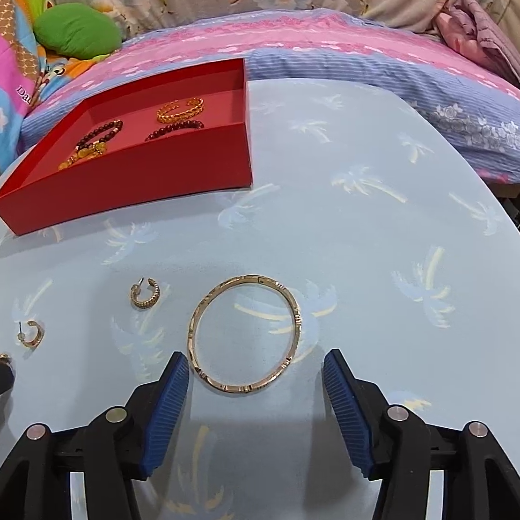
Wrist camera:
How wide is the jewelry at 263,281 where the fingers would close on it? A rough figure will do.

6 centimeters

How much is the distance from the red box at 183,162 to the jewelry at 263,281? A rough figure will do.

10 centimeters

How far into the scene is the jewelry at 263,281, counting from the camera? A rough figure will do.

15 centimeters

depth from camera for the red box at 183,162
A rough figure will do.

18 centimeters

